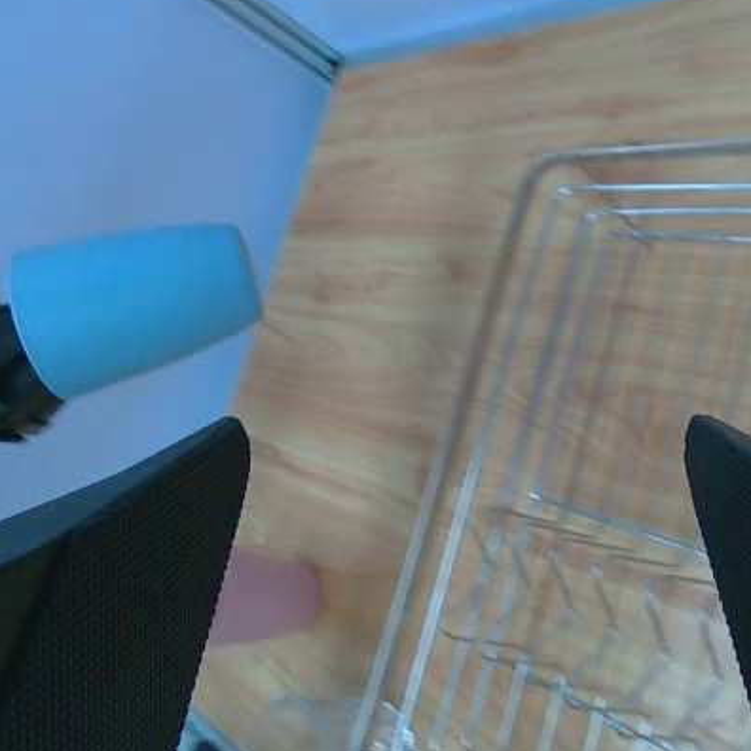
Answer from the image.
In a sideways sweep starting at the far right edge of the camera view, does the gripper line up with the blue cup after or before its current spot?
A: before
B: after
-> B: after
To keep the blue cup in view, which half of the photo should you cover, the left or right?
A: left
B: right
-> B: right
